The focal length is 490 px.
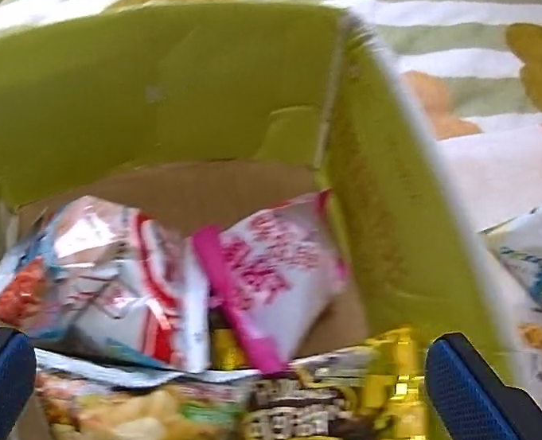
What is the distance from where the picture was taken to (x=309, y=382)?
25.9 centimetres

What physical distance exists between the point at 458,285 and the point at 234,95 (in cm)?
20.6

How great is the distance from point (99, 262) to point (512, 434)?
0.729 feet

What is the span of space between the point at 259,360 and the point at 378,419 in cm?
7.5

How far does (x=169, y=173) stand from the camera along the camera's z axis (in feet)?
1.231

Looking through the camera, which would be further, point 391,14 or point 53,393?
point 391,14

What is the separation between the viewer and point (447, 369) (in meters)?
0.102

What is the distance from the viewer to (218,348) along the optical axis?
10.39 inches

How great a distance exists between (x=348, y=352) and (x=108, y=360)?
13.4cm

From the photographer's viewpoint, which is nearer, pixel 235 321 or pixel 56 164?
pixel 235 321

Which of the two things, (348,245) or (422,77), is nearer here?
(348,245)

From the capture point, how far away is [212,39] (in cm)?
31.1

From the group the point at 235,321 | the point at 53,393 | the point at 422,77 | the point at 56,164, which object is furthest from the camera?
the point at 422,77

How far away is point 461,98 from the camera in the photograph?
29.68 inches

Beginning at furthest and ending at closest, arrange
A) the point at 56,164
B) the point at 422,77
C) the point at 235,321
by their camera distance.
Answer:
the point at 422,77 → the point at 56,164 → the point at 235,321

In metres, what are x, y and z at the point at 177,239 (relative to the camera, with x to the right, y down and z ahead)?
(-0.059, 0.012, 0.303)

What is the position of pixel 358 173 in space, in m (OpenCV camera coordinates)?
(0.060, -0.032, 0.331)

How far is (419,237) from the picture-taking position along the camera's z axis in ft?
0.883

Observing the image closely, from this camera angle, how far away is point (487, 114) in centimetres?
74.5

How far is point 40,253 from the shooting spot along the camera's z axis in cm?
25.0

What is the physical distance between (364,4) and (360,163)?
64.2 cm

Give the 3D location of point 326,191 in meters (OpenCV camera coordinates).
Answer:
(0.042, -0.021, 0.367)

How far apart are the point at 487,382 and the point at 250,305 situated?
202 mm
